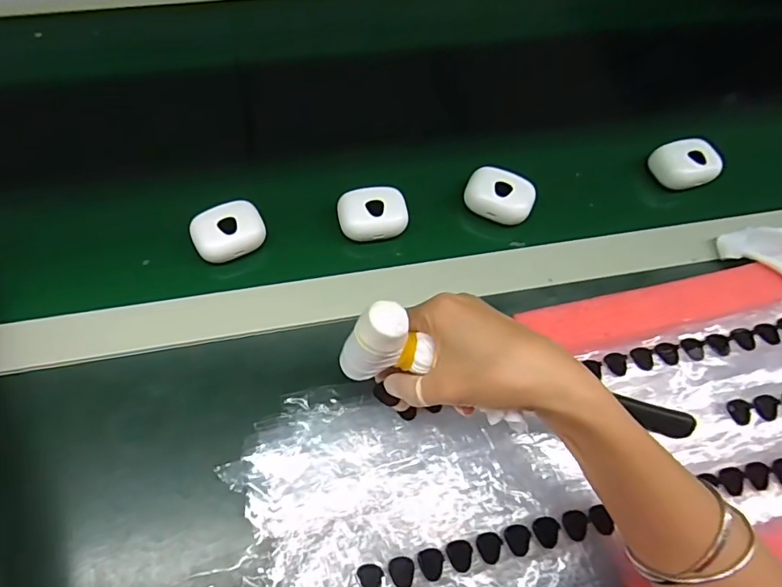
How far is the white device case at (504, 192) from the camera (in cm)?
43.9
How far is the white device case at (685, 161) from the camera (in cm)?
46.1
